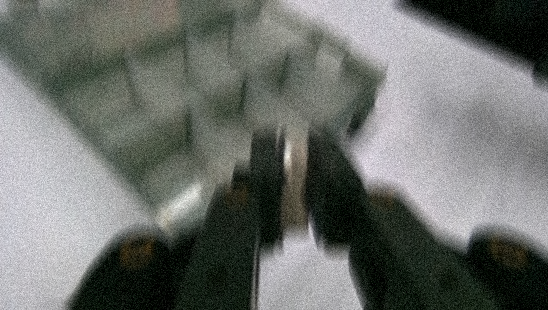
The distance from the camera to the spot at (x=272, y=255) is 160 millimeters.
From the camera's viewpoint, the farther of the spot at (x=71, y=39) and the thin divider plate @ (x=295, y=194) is the spot at (x=71, y=39).
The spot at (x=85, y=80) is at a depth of 174 millimeters.
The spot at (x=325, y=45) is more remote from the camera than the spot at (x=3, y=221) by 102 millimeters.
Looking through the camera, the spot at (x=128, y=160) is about 149 millimeters away.
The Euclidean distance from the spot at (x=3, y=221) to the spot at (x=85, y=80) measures 89 millimeters.
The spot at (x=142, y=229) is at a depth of 155 millimeters.
